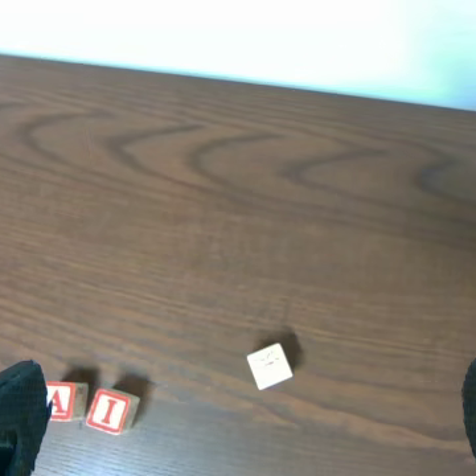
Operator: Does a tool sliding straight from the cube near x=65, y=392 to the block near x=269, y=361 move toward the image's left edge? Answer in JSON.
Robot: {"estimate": "no"}
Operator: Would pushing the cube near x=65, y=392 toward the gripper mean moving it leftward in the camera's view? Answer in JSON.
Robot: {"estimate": "no"}
